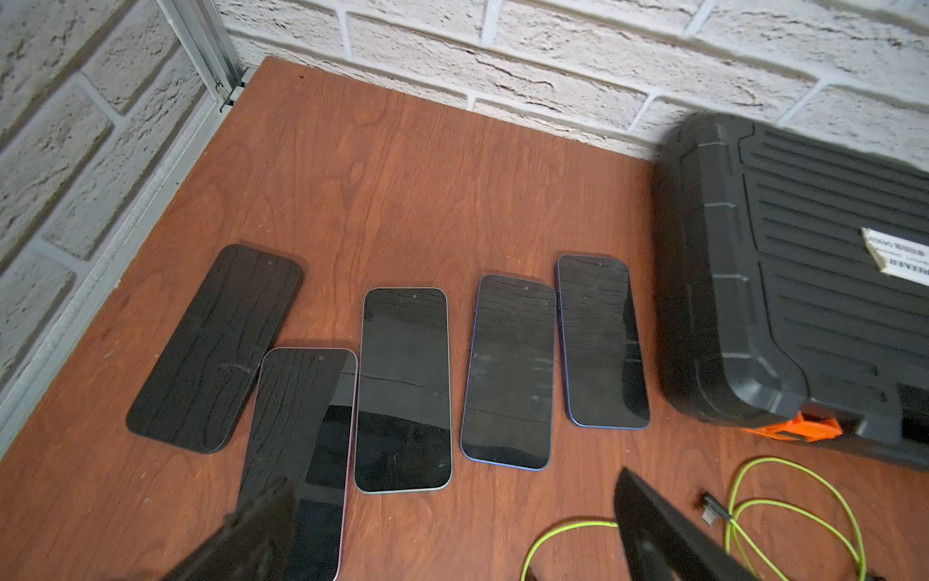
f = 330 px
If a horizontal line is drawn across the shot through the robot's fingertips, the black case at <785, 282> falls above it.
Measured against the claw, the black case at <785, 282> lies right.
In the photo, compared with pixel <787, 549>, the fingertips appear higher.
